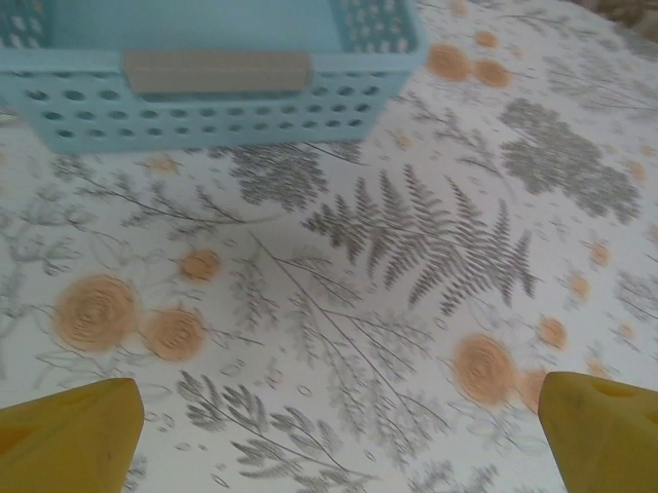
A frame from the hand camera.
[INFO] hand move to the blue basket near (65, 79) (cm; positive means right and up and forward): [-12, +6, +11]
